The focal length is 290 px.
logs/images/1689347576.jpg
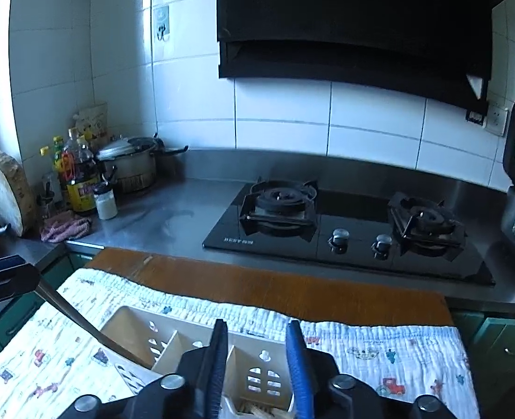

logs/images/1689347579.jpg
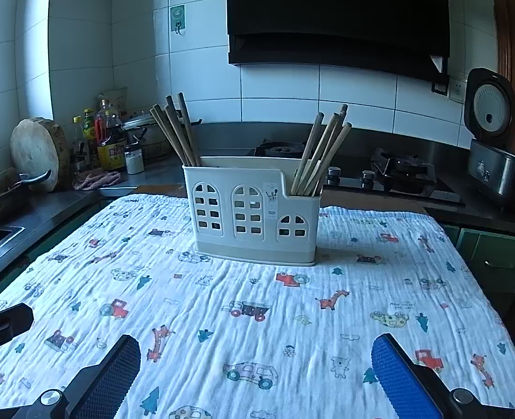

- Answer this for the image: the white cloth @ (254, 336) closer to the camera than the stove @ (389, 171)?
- Yes.
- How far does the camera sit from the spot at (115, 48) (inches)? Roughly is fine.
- 46 in.
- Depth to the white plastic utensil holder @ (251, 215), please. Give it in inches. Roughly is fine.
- 16 in.
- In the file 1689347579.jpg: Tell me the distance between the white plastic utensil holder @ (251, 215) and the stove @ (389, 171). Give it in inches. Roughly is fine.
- 27 in.
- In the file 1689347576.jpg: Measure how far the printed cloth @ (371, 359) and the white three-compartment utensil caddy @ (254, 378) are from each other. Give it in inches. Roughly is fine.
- 8 in.
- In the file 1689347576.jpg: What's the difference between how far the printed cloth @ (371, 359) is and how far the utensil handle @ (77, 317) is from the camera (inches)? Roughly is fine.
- 6 in.
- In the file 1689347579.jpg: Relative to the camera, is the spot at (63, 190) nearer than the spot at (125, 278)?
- No.
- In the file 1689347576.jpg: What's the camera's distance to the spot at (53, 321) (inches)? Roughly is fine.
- 16 in.
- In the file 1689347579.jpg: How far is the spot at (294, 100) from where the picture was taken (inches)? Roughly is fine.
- 45 in.
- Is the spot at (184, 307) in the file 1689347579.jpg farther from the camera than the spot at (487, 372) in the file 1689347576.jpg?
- No.
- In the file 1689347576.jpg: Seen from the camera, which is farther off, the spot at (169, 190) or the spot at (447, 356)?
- The spot at (169, 190).
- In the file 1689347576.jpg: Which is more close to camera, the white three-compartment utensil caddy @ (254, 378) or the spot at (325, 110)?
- The white three-compartment utensil caddy @ (254, 378).
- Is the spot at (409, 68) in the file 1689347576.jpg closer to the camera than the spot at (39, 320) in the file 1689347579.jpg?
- No.
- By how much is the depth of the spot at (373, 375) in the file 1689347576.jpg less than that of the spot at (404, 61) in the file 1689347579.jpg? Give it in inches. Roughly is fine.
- 24 in.
